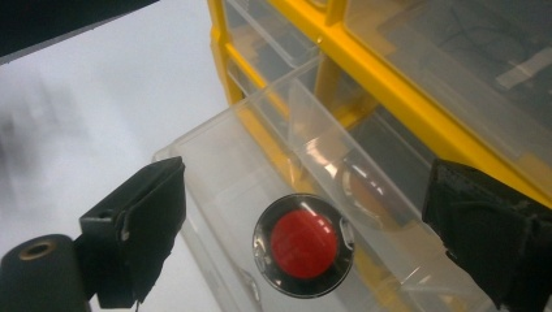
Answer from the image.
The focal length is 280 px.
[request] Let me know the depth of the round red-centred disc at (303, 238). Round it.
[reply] Roughly 17cm from the viewpoint.
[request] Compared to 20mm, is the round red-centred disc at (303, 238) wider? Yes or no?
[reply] Yes.
